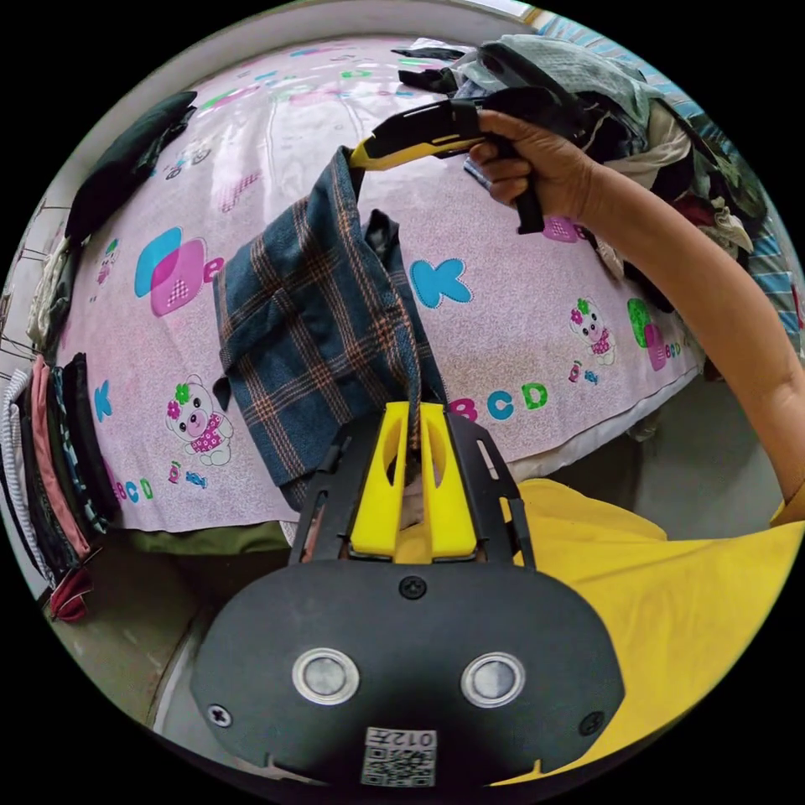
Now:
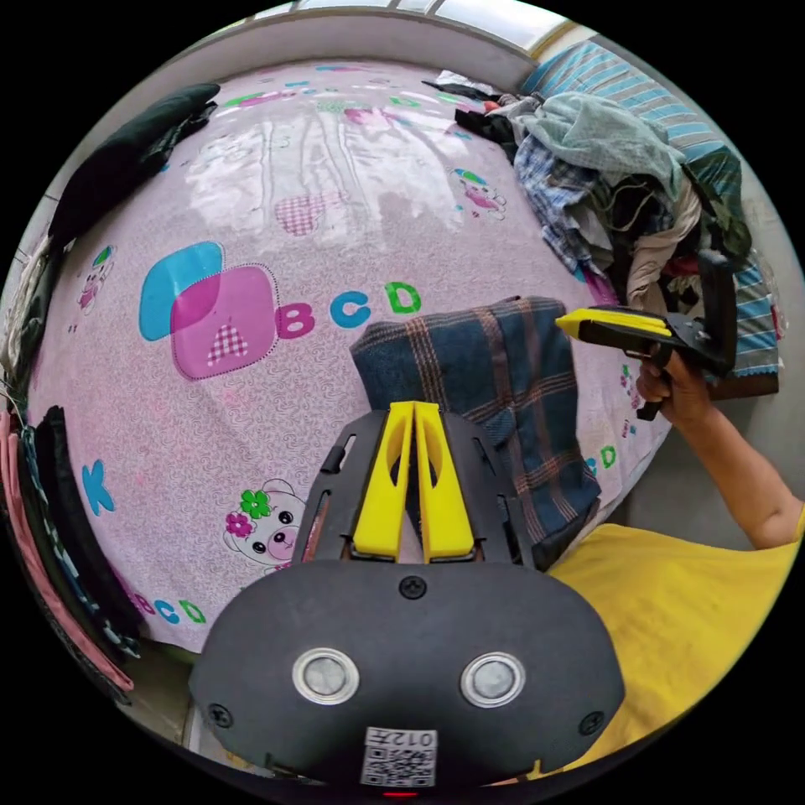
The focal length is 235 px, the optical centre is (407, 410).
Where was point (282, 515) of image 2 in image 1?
[195, 400]
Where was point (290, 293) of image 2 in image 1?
[214, 253]
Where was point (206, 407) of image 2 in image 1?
[164, 332]
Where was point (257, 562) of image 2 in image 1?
[182, 439]
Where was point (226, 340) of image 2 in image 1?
[178, 289]
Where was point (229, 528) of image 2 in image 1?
[168, 413]
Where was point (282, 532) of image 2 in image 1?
[193, 414]
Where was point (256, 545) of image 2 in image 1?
[181, 425]
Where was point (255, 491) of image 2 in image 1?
[183, 384]
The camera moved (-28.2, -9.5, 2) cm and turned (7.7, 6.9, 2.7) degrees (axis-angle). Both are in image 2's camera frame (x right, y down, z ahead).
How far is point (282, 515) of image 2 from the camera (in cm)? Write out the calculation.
In image 1: (195, 400)
Lens distortion: too large to triangulate
Depth ≈ 27.1 cm
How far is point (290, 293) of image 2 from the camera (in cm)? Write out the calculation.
In image 1: (214, 253)
Lens distortion: too large to triangulate
Depth ≈ 28.2 cm
